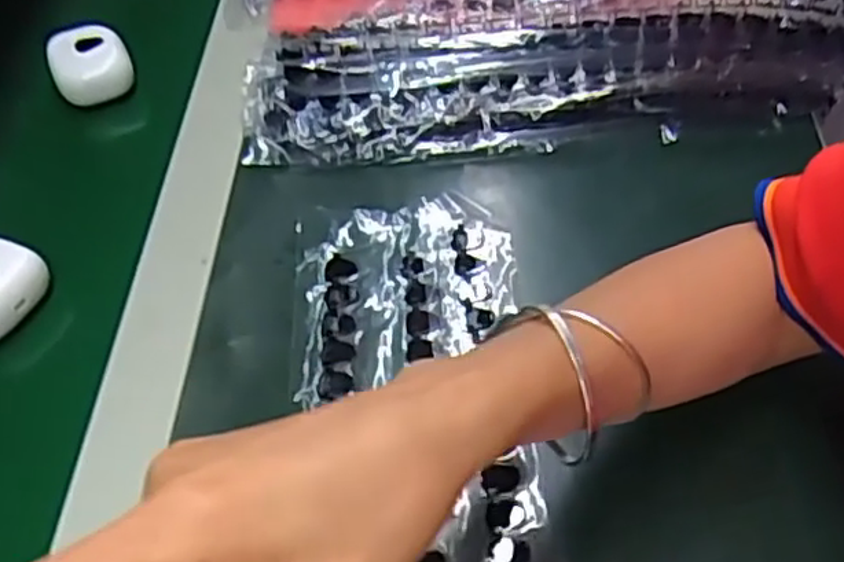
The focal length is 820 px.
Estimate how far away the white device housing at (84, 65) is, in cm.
52.0
